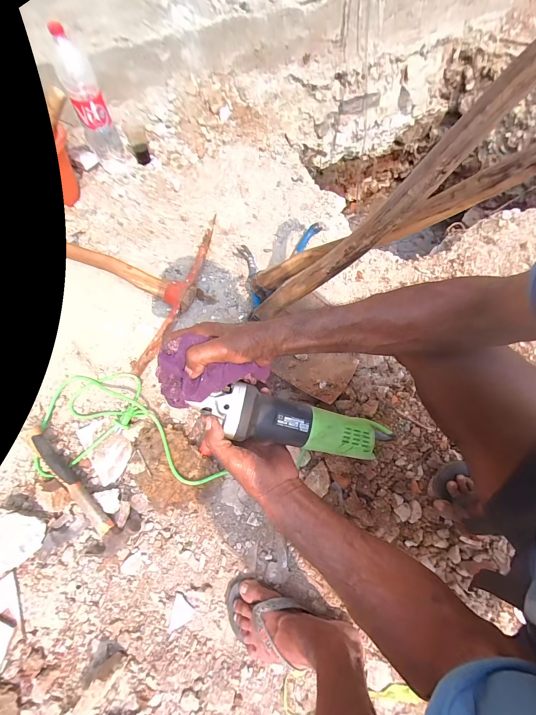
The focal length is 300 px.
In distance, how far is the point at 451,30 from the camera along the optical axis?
1735 mm

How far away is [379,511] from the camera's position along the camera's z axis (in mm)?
579

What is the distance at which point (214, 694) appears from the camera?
49.9cm

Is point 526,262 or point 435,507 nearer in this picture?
point 435,507

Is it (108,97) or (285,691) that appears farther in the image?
(108,97)

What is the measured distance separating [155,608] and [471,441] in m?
0.640

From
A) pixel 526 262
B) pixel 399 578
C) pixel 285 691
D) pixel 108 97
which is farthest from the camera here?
pixel 108 97

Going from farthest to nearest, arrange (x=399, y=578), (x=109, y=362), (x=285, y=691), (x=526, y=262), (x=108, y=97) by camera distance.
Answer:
(x=108, y=97), (x=526, y=262), (x=109, y=362), (x=285, y=691), (x=399, y=578)

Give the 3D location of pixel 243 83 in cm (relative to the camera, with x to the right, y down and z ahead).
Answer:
(-8.4, -93.4, 107.4)

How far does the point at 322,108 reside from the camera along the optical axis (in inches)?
51.61

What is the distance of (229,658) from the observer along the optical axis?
0.528 meters

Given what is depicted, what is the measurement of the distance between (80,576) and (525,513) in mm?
799

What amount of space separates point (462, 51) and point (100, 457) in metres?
2.745

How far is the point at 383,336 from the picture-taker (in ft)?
1.131

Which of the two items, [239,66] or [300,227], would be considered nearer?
[300,227]

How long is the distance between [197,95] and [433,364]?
3.653ft

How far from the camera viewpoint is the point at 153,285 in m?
0.760

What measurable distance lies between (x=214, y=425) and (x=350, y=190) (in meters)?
2.052

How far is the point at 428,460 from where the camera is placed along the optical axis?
0.632 meters

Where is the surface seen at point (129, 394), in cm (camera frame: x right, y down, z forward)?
(-33.1, 9.2, 71.8)

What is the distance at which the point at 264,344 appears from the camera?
1.151 feet

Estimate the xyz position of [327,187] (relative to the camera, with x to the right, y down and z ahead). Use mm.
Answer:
(351, -994, 1801)

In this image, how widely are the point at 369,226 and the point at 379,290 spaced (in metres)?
0.446
